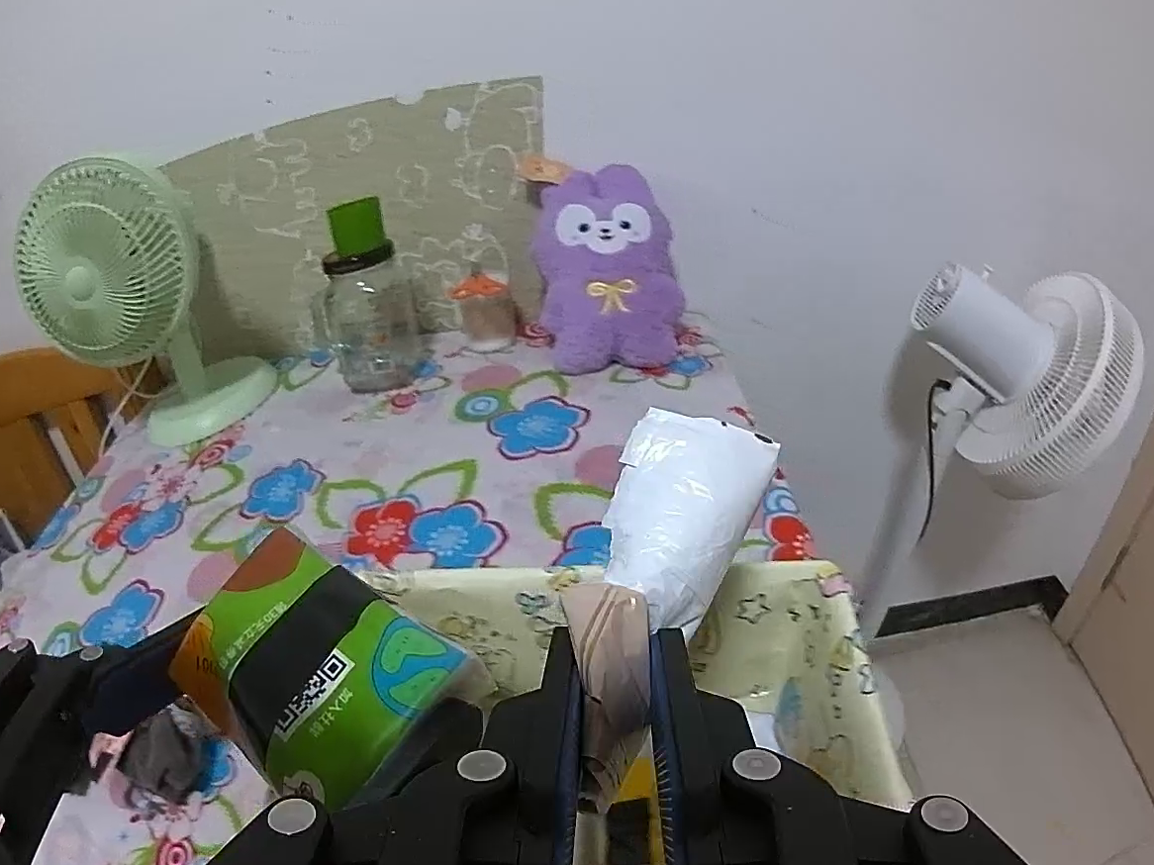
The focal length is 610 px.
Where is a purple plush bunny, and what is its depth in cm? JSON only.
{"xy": [616, 300], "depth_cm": 53.5}
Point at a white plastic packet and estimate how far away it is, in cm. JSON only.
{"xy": [693, 483], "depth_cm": 13.3}
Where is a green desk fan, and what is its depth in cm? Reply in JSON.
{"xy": [137, 264], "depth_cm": 37.7}
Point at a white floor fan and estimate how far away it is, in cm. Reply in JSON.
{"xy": [1044, 390], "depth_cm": 52.2}
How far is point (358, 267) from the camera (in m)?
0.488
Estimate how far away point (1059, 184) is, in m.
0.582
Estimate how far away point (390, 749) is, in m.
0.106
